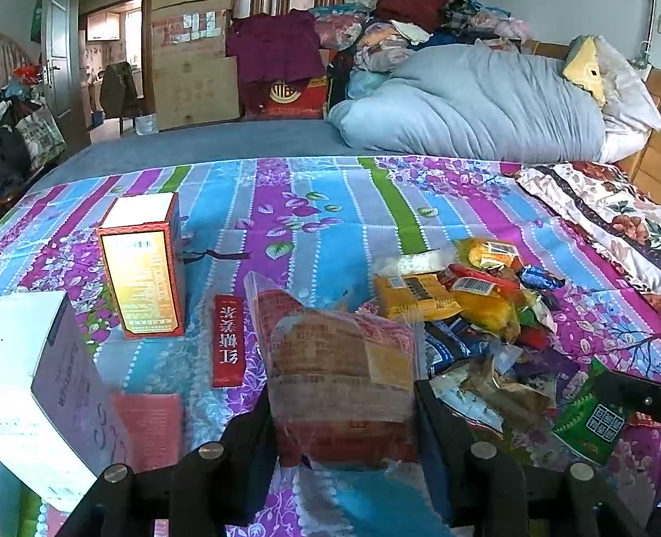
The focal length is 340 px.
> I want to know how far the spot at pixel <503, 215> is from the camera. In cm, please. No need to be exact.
64 cm.
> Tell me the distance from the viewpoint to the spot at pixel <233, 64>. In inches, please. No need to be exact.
53 in.
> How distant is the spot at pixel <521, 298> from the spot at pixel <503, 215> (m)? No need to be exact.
0.39 m.
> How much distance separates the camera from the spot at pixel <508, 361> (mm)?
283 mm.
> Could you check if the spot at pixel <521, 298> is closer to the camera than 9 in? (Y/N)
N.
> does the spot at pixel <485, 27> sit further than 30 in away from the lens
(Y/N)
Y.
